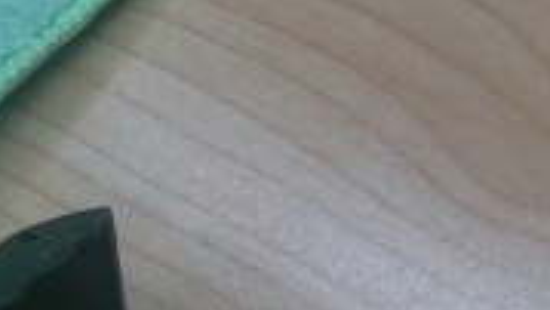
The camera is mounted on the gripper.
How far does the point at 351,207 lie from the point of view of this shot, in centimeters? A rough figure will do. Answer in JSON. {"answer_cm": 11}
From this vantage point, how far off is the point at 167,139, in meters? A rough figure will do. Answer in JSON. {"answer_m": 0.12}
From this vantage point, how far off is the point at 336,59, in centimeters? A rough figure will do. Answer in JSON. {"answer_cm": 12}
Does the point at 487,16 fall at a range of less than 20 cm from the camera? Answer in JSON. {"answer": true}
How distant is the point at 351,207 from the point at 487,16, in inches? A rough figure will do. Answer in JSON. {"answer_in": 2}
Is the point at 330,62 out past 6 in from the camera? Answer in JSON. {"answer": false}
